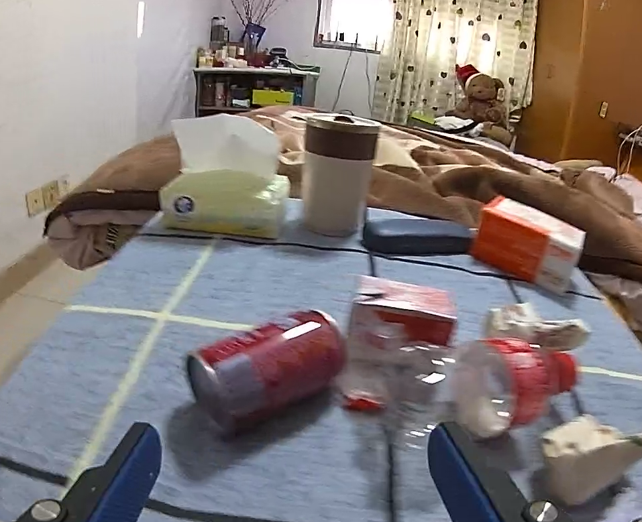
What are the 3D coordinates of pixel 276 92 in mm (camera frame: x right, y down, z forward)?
(-254, -1039, 2347)

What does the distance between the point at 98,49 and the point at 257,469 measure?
1.756 meters

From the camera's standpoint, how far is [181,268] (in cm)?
36.5

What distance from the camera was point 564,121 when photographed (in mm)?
1853

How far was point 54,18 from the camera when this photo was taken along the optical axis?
1.031 m

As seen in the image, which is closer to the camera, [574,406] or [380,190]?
[574,406]

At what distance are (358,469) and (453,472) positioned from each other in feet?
0.409

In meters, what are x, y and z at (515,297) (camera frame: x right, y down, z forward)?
(0.206, 0.033, 0.398)

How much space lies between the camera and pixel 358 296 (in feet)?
0.865

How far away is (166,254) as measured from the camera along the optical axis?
1.275 feet

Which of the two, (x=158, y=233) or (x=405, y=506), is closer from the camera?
(x=405, y=506)

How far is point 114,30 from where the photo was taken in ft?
4.622

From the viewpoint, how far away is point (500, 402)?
0.207 m

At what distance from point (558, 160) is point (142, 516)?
7.674 feet

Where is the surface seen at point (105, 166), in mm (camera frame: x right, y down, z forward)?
(-435, -208, 744)

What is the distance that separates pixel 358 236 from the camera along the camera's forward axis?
47.6 centimetres

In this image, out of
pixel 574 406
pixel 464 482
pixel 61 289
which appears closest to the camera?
pixel 464 482

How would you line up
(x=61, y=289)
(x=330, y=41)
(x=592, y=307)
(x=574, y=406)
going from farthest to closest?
(x=330, y=41) > (x=61, y=289) > (x=592, y=307) > (x=574, y=406)

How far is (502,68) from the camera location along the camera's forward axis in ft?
7.676

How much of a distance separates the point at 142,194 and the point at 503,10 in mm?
2679

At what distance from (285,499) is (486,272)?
0.348m

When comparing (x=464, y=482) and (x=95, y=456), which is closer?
(x=464, y=482)

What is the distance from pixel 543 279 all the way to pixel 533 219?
71 millimetres
